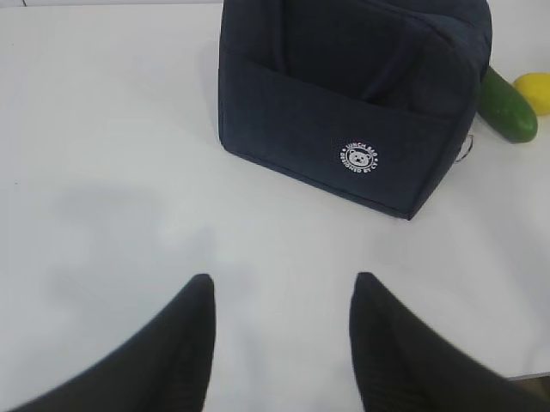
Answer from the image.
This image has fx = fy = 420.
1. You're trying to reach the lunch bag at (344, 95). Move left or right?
right
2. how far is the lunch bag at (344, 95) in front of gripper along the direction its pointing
0.248 m
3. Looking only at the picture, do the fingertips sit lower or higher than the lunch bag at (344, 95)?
lower
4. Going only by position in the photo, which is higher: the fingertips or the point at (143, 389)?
the fingertips
